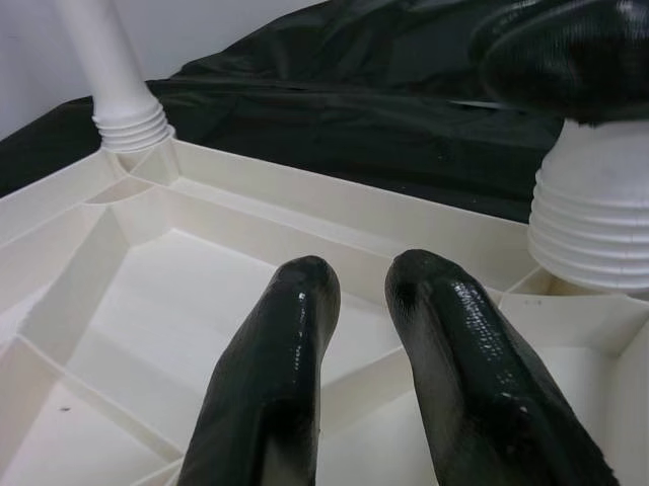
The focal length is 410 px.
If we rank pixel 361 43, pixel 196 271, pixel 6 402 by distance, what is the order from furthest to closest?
pixel 361 43 → pixel 196 271 → pixel 6 402

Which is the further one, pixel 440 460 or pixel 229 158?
pixel 229 158

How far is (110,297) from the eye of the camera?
230mm

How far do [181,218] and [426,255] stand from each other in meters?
0.202

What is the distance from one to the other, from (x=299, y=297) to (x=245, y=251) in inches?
6.62

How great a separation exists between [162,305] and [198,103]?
273 millimetres

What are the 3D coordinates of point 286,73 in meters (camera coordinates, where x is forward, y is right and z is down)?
(0.529, -0.054, -0.217)

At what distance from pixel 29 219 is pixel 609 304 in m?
0.300

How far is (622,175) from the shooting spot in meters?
0.129

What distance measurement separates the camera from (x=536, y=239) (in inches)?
6.30

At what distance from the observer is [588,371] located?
0.162 m

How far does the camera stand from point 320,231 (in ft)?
0.806

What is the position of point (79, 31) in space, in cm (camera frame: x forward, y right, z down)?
(24.5, -14.9, -12.6)

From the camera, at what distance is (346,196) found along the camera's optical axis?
23.3 cm

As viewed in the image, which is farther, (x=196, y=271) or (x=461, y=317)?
(x=196, y=271)

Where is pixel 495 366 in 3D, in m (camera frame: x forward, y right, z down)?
(0.059, 0.024, 0.018)

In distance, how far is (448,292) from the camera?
0.234 ft

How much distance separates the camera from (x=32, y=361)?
176 millimetres

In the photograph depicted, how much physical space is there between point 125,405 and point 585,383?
184 millimetres

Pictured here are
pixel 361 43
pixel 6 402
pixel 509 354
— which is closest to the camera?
pixel 509 354

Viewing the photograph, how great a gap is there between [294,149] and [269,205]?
0.285 feet

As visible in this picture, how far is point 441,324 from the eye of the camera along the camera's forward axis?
0.067 metres

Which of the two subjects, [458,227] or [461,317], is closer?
[461,317]
